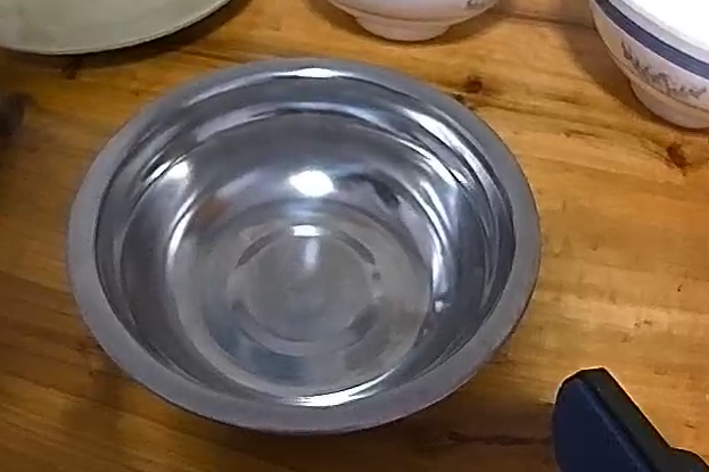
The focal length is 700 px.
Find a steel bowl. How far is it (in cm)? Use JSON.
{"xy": [304, 245], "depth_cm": 22.8}
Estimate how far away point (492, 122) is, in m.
0.27
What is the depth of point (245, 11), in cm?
32.8
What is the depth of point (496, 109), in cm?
27.1
